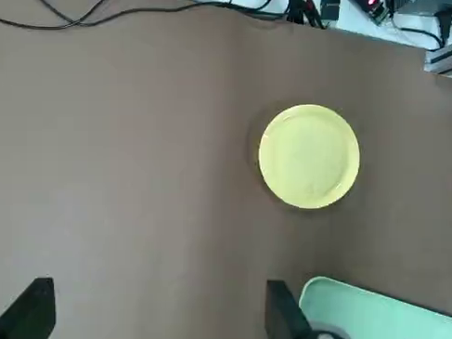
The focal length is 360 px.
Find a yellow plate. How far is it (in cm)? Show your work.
Position in the image: (309, 156)
Opposite edges: (309, 104), (309, 209)
Span in the image = 209 - 104 = 105 px
Physical span ≈ 18.9 cm
Distance from the camera = focal length * physical span / span in the image = 360 * 18.9 / 105 = 64.8 cm
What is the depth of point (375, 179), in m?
0.666
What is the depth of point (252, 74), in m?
0.662
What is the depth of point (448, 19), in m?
0.671
